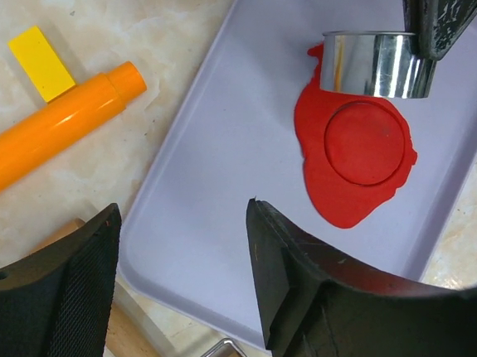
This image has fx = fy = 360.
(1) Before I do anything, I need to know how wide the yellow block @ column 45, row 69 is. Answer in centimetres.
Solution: 2.4 centimetres.
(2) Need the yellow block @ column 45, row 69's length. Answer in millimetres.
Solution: 50 millimetres.
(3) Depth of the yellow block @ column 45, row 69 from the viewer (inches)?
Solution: 9.7 inches.
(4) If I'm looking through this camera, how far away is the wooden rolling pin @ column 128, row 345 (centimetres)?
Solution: 24.5 centimetres.
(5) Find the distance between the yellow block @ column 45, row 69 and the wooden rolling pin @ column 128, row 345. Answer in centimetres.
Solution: 19.9 centimetres.
